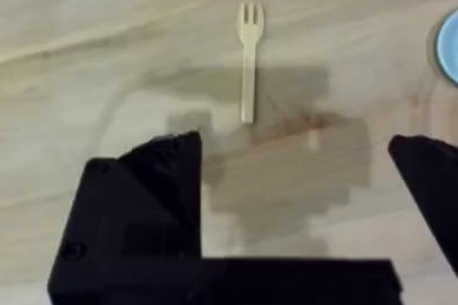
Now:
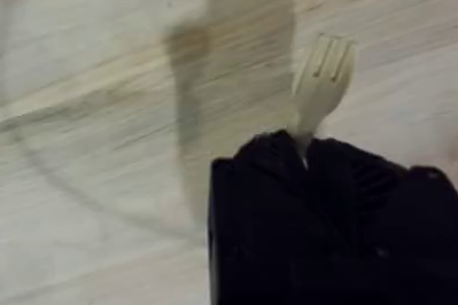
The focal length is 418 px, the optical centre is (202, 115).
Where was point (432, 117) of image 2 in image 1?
[393, 65]
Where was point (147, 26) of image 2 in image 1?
out of view
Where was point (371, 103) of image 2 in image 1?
[342, 51]
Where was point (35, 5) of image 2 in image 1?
out of view
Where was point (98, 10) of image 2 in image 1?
out of view
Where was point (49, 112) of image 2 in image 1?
[96, 43]
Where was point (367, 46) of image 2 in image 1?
[338, 6]
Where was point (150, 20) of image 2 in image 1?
out of view
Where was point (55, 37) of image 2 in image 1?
out of view
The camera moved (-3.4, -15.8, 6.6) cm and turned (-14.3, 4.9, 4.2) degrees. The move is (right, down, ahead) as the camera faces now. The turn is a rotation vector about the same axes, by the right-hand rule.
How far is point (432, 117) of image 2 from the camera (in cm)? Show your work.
In image 1: (393, 65)
Lens distortion: small
Without the rotation = (393, 65) rotated by (14.3, -4.9, -4.2) degrees = (354, -56)
Disparity in y = -56 - 117 = -173 px
Pixels from centre = -56 - 115 = -171 px
Depth = (focal length * move down - pixels from centre * move ahead) / disparity = (418 * (-15.8) - (-171) * 6.6) / (-173) = (-6604.4 - (-1128.6)) / (-173) = -5475.8 / (-173) = 31.7 cm
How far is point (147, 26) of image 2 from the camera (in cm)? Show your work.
In image 1: out of view, so can't triangulate
Depth ~ 29.1 cm
